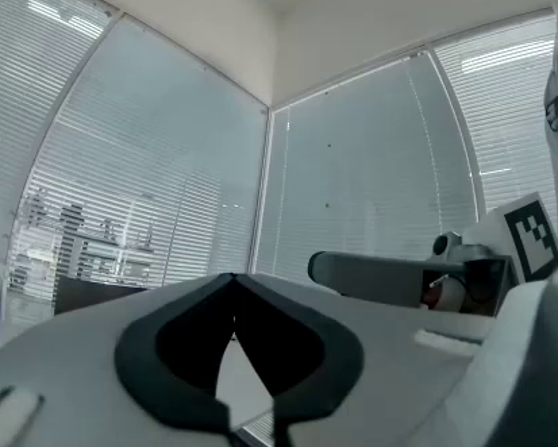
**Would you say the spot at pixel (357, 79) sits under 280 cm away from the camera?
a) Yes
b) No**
a)

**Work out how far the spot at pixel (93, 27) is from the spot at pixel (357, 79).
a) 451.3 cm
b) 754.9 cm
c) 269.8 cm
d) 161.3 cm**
d)

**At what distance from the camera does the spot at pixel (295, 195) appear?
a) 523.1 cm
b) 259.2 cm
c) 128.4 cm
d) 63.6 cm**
c)

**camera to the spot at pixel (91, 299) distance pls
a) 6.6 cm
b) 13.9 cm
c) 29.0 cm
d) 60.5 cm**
d)

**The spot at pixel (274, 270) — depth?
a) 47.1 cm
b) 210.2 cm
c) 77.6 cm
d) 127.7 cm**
d)

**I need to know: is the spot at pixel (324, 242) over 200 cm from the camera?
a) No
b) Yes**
a)

